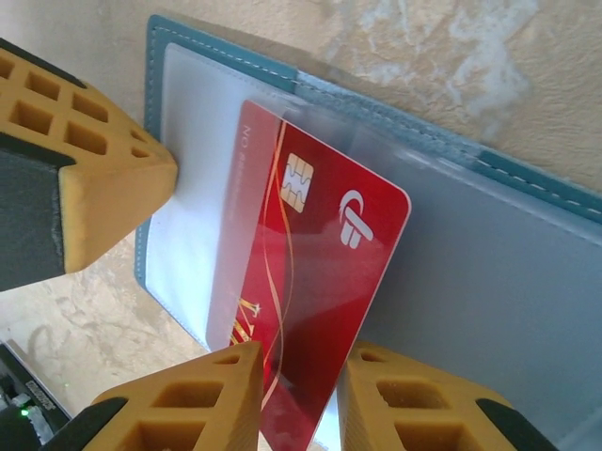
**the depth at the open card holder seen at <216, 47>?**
About 0.099 metres

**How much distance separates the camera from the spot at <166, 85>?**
About 0.114 metres

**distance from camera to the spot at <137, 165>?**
About 0.100 metres

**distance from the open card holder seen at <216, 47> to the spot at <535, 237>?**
About 0.089 metres

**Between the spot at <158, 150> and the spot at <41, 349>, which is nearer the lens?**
The spot at <158, 150>

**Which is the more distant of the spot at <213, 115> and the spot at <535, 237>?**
The spot at <213, 115>

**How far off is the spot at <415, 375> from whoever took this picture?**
About 0.072 metres

